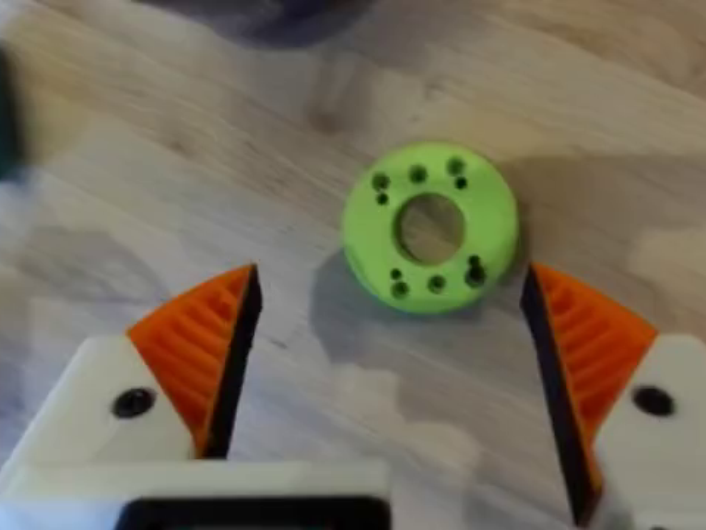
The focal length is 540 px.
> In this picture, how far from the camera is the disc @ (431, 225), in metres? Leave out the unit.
0.284
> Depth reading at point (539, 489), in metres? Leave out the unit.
0.292
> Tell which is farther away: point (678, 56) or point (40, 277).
point (40, 277)
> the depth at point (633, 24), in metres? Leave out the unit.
0.253
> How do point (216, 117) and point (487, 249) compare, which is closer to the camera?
point (487, 249)
